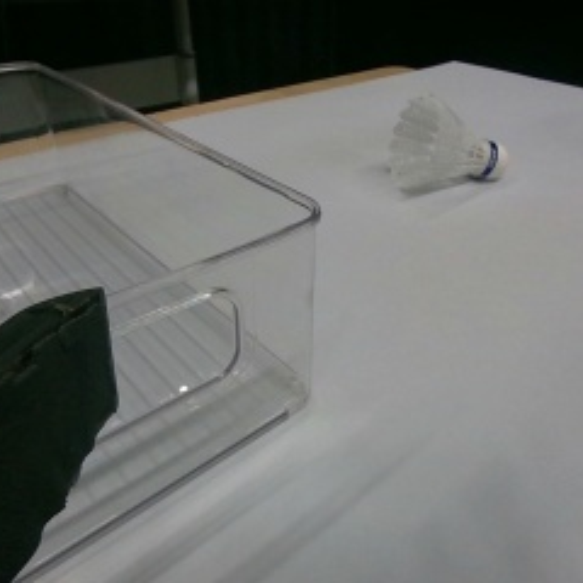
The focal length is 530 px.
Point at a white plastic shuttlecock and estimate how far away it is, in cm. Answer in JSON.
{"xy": [438, 154], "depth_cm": 34.2}
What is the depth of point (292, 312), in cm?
16.2
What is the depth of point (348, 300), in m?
0.253
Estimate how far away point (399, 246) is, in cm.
29.6
